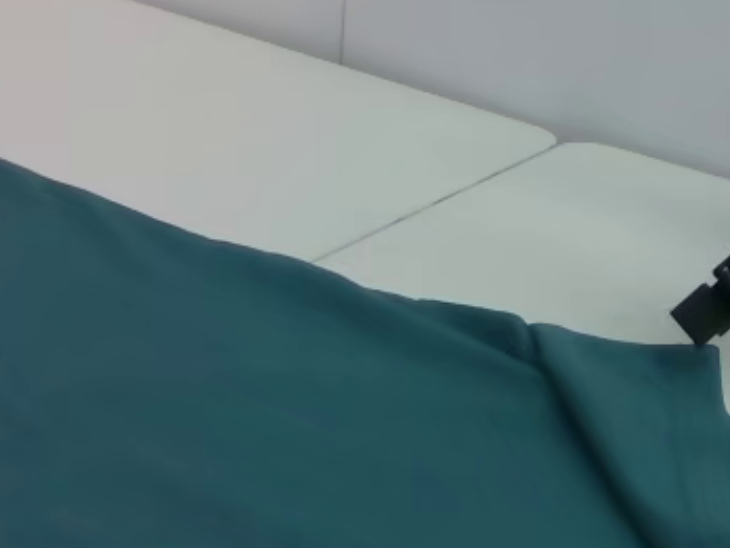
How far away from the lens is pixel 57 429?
45.4 centimetres

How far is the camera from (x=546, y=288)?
2.042ft

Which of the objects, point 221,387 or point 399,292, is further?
point 399,292

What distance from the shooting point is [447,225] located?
684mm

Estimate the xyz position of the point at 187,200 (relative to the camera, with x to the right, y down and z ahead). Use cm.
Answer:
(-9.1, -3.8, 67.2)

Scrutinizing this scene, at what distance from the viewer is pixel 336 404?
1.600 ft

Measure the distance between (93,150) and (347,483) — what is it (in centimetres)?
34.8

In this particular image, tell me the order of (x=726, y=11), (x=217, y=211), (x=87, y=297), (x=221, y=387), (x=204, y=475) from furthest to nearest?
(x=726, y=11) → (x=217, y=211) → (x=87, y=297) → (x=221, y=387) → (x=204, y=475)

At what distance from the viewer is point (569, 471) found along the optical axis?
456 millimetres

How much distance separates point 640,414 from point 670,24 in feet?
1.308

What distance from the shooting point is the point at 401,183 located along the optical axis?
73.5cm

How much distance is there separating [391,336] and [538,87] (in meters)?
0.383

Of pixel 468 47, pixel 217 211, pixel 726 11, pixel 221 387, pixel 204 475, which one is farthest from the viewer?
pixel 468 47

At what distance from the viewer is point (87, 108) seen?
0.787 m

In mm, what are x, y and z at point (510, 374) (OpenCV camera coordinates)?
(59, 41, 510)

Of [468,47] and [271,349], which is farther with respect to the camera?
[468,47]

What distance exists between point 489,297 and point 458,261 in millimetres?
40

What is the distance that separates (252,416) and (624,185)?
1.250 ft

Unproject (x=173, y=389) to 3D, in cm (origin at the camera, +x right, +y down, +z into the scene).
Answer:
(-7.2, 4.4, 48.6)

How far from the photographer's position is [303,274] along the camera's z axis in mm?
578

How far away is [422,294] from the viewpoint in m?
0.599

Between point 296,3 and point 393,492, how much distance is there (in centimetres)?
59.1
